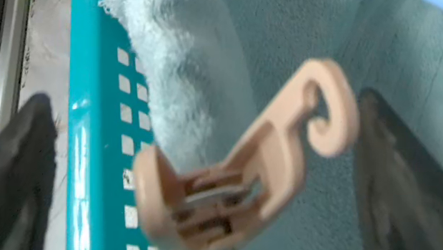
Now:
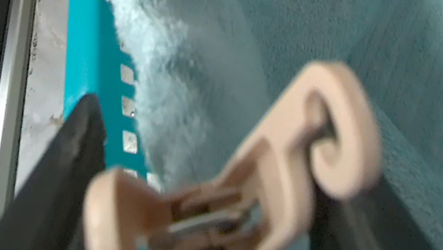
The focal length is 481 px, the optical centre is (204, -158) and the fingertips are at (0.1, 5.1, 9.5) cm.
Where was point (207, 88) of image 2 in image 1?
[209, 90]
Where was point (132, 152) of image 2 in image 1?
[130, 155]
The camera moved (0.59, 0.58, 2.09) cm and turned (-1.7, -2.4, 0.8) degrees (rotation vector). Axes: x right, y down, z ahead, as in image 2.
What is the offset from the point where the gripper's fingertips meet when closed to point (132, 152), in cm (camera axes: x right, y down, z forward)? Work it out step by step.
Match in image 1: (130, 155)
Lens distortion: small
Without the rotation = (130, 155) rotated by (1.7, 2.4, -0.8) degrees = (156, 134)
Disparity in x = 156 - 132 = 24 px
Pixels from centre = 156 - 204 = -48 px
Depth = (focal length * move right - pixels from centre * move ahead) / disparity = (481 * 0.59 - (-48) * 2.09) / 24 = (283.79 - (-100.32)) / 24 = 384.11 / 24 = 16.0 cm
Right of the camera: about -2.4 cm
Down from the camera: about 9.6 cm
Offset = (right, down, depth) - fingertips = (-2.4, 9.6, 16.0) - (0.1, 5.1, 9.5) = (-2.5, 4.5, 6.5) cm
Would the fingertips close on that exact spot? no
